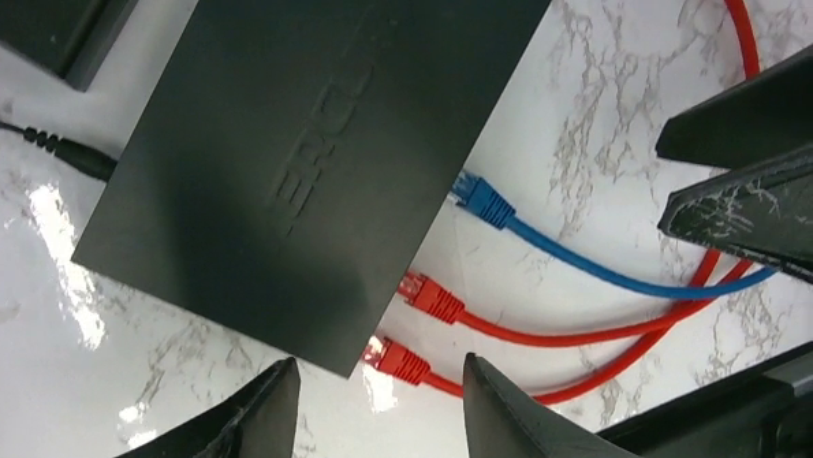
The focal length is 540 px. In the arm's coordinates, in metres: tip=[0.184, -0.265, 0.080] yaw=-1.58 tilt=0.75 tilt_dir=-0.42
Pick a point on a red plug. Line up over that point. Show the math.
Red plug: pixel (422, 293)
Going straight down, the gripper lands at: (335, 334)
Gap right in the image ≈ 0.037 m
Gap up in the image ≈ 0.011 m
Image right, in the arm's axes = (cos(yaw), sin(yaw)) = (cos(-1.58), sin(-1.58)) = (-0.009, -1.000)
Image up, in the arm's axes = (-sin(yaw), cos(yaw)) = (1.000, -0.009)
Move = gap right × image right + gap up × image up = 0.037 × (-0.009, -1.000) + 0.011 × (1.000, -0.009) = (0.011, -0.037) m
New position = tip + move = (0.184, -0.265) + (0.011, -0.037) = (0.195, -0.302) m
Distance to move = √(0.011² + (-0.037)²) = 0.039 m
Lined up to begin with (within 0.02 m)? 0.039 ≥ 0.02, so no
